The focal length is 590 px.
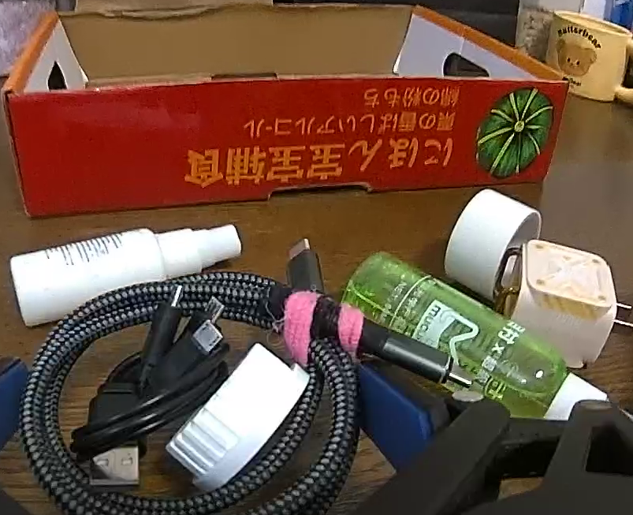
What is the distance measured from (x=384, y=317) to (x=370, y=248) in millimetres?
82

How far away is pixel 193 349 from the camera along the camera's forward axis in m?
0.149

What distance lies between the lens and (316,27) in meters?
0.497

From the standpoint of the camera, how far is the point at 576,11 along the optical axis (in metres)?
0.612

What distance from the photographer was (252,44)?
490 millimetres

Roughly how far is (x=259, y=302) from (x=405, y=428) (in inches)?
2.30

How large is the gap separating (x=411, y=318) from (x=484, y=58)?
0.289 metres

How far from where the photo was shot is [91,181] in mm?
283

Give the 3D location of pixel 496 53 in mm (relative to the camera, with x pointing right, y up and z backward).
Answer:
(139, 147, -407)

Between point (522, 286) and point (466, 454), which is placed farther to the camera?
point (522, 286)

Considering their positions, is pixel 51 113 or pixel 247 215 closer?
pixel 51 113

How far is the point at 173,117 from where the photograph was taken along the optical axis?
10.84 inches

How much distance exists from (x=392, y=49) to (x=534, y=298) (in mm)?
375

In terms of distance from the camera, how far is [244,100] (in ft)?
0.922

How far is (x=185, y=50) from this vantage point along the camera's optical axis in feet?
1.558

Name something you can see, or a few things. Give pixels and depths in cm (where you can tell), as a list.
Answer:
- green bottle (449, 338)
- white cap (236, 425): 13.0 cm
- cream plug adapter (564, 299): 21.5 cm
- black USB cable (150, 389)
- coiled braided cable (197, 405)
- white spray bottle (110, 267): 22.0 cm

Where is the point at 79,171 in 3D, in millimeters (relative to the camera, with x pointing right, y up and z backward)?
(-119, 43, -278)
